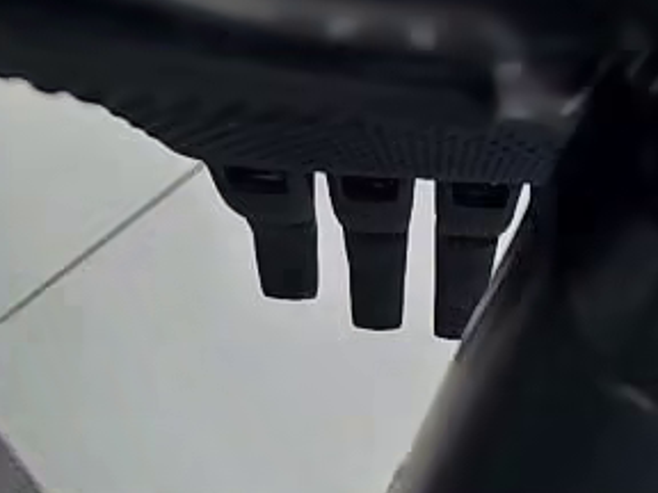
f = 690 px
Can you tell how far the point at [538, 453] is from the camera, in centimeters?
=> About 5.3cm
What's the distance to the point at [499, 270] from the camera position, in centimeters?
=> About 6.2cm
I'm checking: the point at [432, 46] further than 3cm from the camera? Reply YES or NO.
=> YES
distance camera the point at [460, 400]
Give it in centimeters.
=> About 6.0cm
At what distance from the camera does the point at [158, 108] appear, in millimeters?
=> About 69mm
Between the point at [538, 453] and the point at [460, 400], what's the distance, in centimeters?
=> About 0.9cm
